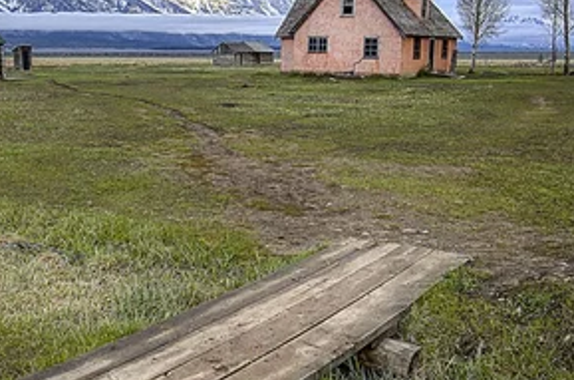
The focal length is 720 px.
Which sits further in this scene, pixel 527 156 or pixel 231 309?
pixel 527 156

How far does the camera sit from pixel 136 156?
14.4m

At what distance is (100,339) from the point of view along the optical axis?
17.1 feet

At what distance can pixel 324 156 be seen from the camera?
14.5m

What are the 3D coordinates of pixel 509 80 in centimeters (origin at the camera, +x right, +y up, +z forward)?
(1294, 641, 4320)

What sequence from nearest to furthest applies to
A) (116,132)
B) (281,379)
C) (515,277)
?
(281,379), (515,277), (116,132)

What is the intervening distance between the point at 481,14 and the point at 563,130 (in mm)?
48755

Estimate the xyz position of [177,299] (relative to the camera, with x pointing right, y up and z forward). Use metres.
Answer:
(-0.96, -0.95, 6.22)

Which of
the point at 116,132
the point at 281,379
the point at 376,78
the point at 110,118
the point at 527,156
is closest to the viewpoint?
the point at 281,379

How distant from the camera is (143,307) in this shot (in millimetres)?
6023

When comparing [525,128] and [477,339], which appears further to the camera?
[525,128]

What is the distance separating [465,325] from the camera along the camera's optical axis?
5847 mm

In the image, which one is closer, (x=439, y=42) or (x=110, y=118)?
(x=110, y=118)

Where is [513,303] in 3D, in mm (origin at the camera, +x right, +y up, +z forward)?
(1889, -949, 6213)

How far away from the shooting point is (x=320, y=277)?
19.5 ft

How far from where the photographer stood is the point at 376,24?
41.8m

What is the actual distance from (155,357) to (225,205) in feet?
19.3

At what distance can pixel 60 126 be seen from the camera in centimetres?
1934

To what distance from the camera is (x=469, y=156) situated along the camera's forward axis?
14570 mm

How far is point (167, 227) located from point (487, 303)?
3.94m

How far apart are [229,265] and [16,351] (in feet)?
8.83

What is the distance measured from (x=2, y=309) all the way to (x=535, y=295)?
177 inches

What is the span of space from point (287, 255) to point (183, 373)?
359cm
